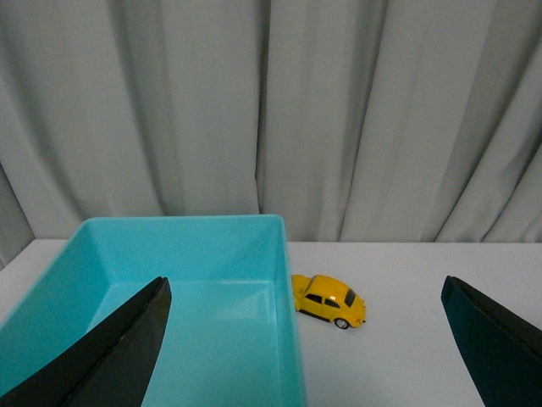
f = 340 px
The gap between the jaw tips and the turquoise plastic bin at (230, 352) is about 30 cm.
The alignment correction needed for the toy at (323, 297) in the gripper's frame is 5 cm right and 21 cm down.
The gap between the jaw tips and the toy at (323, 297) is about 30 cm.
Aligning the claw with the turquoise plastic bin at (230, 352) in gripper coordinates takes 5 cm left and 25 cm down.
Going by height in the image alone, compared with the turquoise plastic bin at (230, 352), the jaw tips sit higher.
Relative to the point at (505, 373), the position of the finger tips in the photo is higher.
